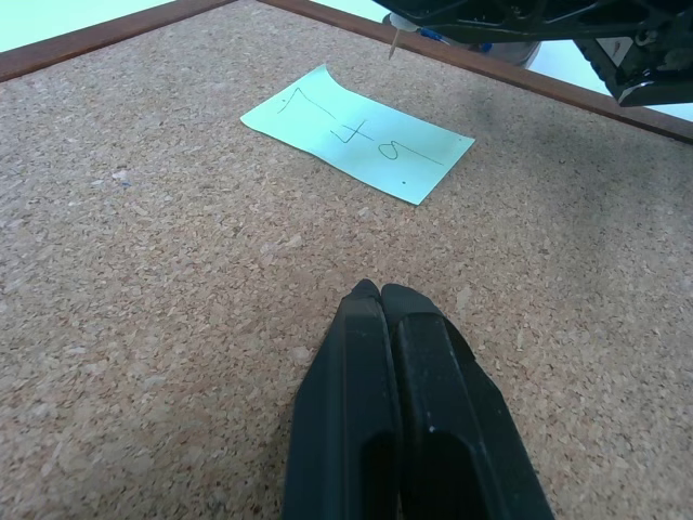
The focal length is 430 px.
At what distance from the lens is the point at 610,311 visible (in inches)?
4.59

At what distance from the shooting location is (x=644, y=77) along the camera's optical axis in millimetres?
110

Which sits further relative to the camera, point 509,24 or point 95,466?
point 509,24

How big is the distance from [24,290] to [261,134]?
3.53 inches

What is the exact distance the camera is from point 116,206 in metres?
0.123

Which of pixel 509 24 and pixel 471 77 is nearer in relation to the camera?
pixel 509 24

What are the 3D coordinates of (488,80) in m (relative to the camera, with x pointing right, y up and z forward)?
(0.070, 0.090, 0.208)

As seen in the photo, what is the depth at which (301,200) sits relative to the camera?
5.26 inches

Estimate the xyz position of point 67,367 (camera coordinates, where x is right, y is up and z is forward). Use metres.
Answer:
(-0.059, -0.022, 0.090)

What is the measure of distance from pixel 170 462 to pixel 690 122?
0.245 metres

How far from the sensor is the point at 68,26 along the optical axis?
0.676 feet

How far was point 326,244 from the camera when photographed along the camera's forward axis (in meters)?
0.122

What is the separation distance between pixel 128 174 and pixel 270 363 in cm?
8.1

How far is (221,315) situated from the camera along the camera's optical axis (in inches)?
4.03

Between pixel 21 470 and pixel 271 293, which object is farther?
pixel 271 293

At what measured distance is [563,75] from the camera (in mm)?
232

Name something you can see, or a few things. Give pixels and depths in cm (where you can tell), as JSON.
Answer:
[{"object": "pushpin", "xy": [394, 42]}, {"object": "green note", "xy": [358, 134], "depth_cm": 16.3}]

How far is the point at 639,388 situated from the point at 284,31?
0.219 meters
